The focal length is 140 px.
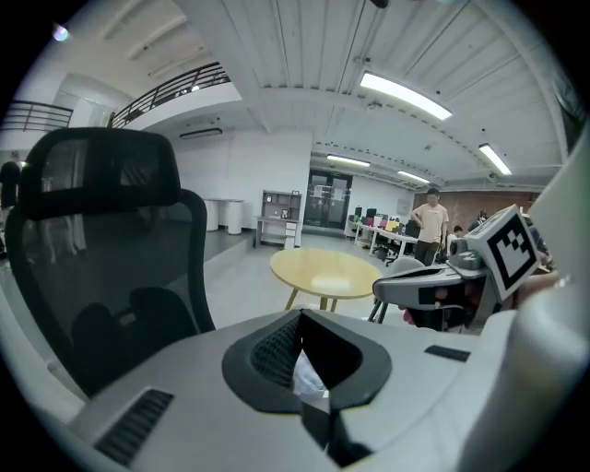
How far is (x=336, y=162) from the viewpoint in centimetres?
412.0

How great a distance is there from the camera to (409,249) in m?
2.55

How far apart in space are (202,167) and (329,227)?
4281 mm

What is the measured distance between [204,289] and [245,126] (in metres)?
3.76

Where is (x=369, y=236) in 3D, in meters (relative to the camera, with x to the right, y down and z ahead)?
(2.259, -0.095, 4.091)

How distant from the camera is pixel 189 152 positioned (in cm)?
278.8

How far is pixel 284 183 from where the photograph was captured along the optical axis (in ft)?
9.76

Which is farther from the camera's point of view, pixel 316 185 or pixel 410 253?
pixel 316 185

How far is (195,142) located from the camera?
8.962ft

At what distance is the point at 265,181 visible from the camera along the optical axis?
296.7 cm

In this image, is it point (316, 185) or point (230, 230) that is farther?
point (316, 185)

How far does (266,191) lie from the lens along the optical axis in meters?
2.96

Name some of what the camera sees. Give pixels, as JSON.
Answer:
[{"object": "person", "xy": [431, 221]}, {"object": "pale cloth", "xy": [312, 378]}]

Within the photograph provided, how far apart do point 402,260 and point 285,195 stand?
2668 millimetres

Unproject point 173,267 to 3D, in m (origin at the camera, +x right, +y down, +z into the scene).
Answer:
(-0.295, 0.068, 0.264)

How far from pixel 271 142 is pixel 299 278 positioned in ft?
10.84

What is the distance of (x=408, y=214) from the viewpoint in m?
4.48

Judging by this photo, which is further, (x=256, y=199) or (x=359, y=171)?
(x=359, y=171)
